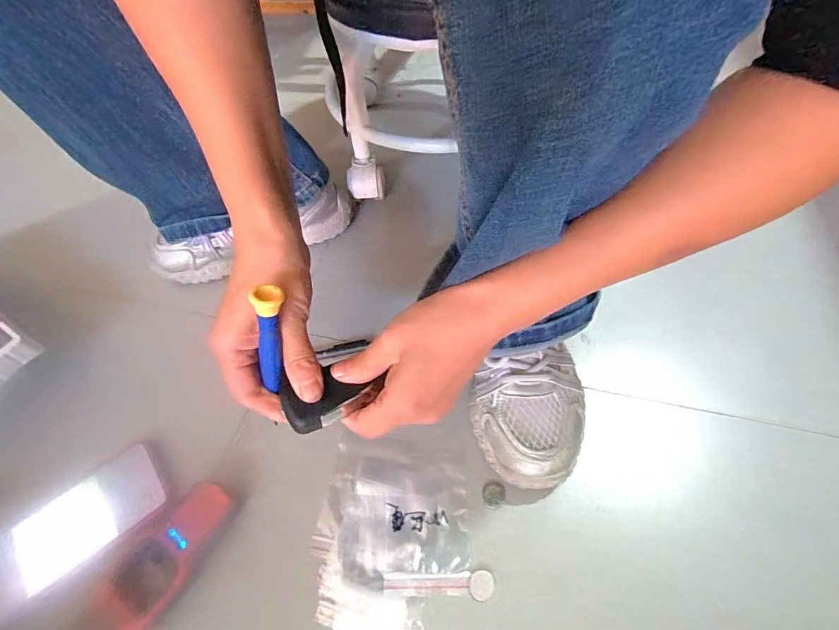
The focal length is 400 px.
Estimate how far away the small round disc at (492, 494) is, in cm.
34.3
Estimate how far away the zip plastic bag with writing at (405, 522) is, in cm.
34.6
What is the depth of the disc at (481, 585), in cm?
31.0
